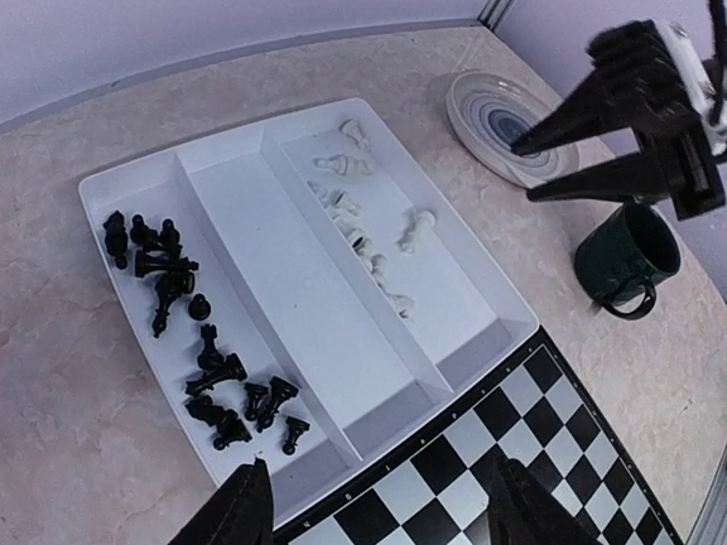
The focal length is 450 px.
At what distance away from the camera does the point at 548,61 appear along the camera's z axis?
681mm

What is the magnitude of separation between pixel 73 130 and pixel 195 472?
1.000 feet

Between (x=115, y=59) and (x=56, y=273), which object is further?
(x=115, y=59)

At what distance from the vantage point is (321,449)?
27.6 centimetres

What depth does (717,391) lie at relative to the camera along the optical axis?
1.419ft

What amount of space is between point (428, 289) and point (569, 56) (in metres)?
0.565

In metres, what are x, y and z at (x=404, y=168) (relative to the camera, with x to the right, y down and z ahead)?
(0.037, -0.093, 0.391)

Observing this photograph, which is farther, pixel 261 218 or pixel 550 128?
pixel 261 218

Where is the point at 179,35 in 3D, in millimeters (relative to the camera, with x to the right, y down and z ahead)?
(-198, -251, 403)

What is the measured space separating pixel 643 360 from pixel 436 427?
27.7cm

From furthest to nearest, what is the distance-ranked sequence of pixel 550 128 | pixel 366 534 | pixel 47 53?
pixel 47 53, pixel 366 534, pixel 550 128

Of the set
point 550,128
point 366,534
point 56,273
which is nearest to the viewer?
point 550,128

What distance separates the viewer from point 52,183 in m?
0.299

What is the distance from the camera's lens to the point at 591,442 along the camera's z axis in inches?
12.72

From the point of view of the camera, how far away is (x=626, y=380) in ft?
1.275

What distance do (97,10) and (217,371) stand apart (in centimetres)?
34.2

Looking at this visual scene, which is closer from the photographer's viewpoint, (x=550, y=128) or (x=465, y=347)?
(x=550, y=128)

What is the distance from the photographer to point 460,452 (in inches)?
11.34

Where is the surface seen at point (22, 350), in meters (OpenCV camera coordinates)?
(-0.232, 0.054, 0.238)

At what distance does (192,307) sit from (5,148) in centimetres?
24.3

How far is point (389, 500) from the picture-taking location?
25.9 centimetres

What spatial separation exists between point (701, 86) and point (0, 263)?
418 millimetres

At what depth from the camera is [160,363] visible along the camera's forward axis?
0.268m
